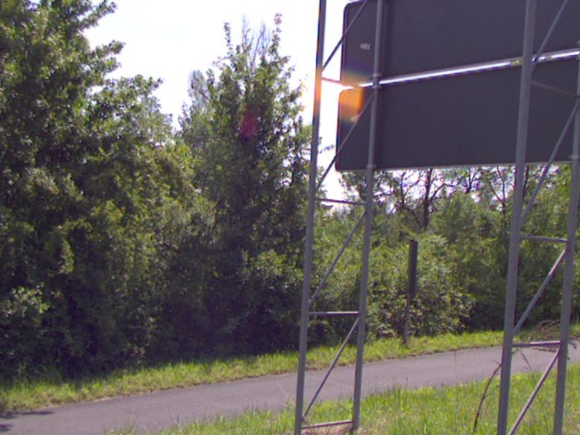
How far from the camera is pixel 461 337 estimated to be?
15.7 metres

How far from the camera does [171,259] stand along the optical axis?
1362 centimetres

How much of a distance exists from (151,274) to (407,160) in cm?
705

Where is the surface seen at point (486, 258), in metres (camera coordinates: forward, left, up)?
(20.37, -4.59, -0.95)

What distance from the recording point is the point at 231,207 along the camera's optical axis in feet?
52.3

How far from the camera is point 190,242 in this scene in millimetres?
14194

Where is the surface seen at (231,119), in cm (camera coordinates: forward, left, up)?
(1622, 114, 180)

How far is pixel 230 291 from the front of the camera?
559 inches

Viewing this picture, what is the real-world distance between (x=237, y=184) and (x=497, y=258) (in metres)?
7.58

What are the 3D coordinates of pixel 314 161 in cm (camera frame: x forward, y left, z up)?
(714, -19, 45)

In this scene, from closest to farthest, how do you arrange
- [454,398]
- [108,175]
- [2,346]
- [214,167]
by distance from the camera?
[454,398]
[2,346]
[108,175]
[214,167]

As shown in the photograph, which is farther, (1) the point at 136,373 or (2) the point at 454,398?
(1) the point at 136,373

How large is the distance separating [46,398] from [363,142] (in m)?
5.35

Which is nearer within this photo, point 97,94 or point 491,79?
point 491,79

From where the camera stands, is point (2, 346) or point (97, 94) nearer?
point (2, 346)

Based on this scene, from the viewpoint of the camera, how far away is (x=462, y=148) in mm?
7138

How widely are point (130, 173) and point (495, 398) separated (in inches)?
264

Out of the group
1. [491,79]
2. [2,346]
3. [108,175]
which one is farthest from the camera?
[108,175]

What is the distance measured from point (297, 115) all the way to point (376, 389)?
7.40 m

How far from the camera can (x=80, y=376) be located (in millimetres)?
11688

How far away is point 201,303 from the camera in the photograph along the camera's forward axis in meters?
13.7

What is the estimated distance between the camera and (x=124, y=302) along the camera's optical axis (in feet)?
41.7

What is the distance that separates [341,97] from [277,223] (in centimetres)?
736
